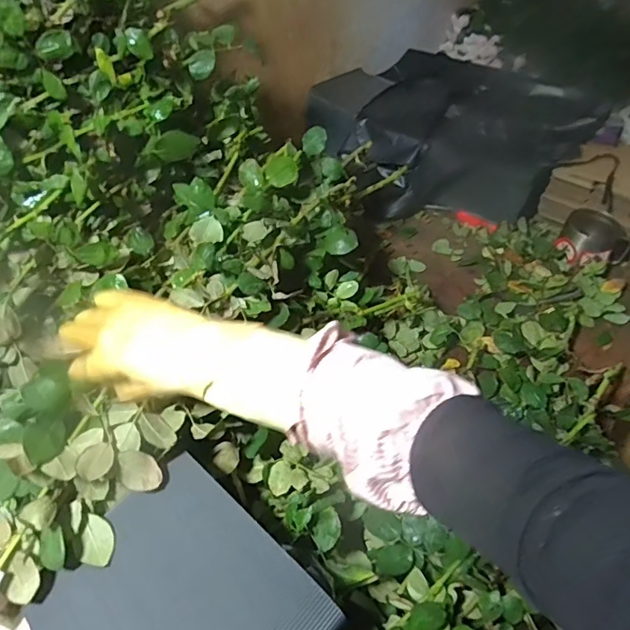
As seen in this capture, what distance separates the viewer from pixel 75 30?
2.071ft

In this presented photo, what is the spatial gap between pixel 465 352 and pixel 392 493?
488mm

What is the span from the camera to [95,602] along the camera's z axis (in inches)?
18.69

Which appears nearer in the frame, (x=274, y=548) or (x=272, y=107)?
(x=274, y=548)

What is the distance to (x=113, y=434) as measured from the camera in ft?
1.751

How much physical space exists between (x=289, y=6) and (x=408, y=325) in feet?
2.427

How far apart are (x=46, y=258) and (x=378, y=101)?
0.874m

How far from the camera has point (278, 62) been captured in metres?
1.081

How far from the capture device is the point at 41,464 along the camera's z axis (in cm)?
48.5

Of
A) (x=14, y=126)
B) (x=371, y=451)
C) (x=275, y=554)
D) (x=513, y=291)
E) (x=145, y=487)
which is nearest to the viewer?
(x=371, y=451)

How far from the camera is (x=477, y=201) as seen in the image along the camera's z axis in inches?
42.95

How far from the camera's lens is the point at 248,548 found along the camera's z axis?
48.9 centimetres

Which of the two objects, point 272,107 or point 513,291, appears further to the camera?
point 272,107

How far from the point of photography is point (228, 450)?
2.128ft

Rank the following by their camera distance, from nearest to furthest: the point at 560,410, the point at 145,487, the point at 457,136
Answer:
the point at 145,487
the point at 560,410
the point at 457,136

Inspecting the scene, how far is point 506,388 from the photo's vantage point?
2.651 ft

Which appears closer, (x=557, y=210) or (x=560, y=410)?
(x=560, y=410)

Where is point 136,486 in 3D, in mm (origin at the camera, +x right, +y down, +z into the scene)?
(-192, 184, 524)

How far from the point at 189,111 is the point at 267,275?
328 mm

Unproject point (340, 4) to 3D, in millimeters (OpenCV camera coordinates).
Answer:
(63, -762, 1197)

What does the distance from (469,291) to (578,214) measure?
0.938ft

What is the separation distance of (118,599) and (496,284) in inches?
31.99

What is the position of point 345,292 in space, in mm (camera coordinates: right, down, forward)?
(52, -37, 817)
